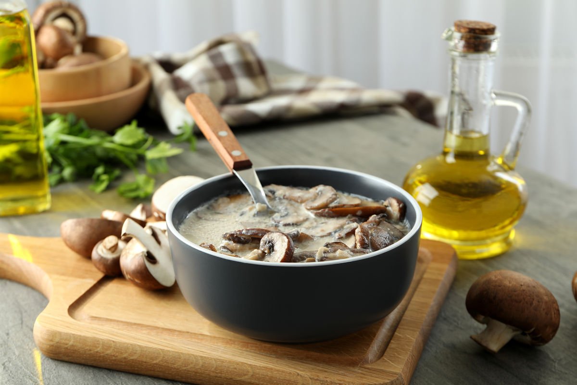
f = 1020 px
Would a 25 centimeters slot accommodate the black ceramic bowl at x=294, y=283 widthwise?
Yes

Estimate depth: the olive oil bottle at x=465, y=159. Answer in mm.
The olive oil bottle at x=465, y=159 appears at a camera distance of 735 millimeters.

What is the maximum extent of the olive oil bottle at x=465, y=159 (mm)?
Measured along its longest side, the olive oil bottle at x=465, y=159 is about 168 millimeters.

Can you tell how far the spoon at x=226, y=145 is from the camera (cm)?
Along the camera's viewing axis, the spoon at x=226, y=145 is 68.6 centimeters out.

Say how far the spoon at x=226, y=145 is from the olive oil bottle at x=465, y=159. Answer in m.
The estimated distance from the olive oil bottle at x=465, y=159 to the spoon at x=226, y=145 is 0.176 meters.

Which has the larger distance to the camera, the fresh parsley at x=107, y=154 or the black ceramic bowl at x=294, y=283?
Comparing how far the fresh parsley at x=107, y=154 and the black ceramic bowl at x=294, y=283 are from the camera, the farther is the fresh parsley.

